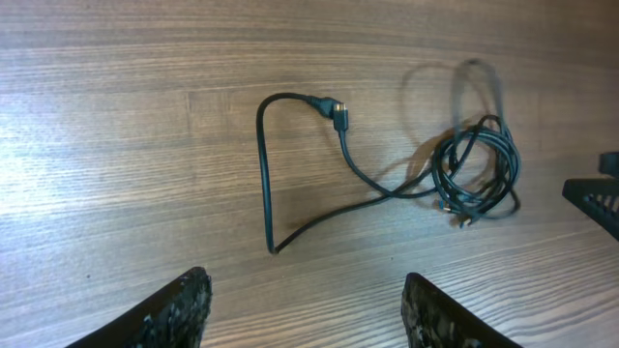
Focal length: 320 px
Q1. How far would I have to move to get from the angled plug at x=337, y=109 to the point at x=37, y=187 in a straight line? I need it in cm. Return JSON.
A1. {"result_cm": 27.9}

Q2. camera to the angled plug at x=337, y=109 distance pls
I need it in cm. Return JSON.
A2. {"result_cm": 34.1}

Q3. Range to the point at x=433, y=34? I need it in cm. Return JSON.
A3. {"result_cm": 39.1}

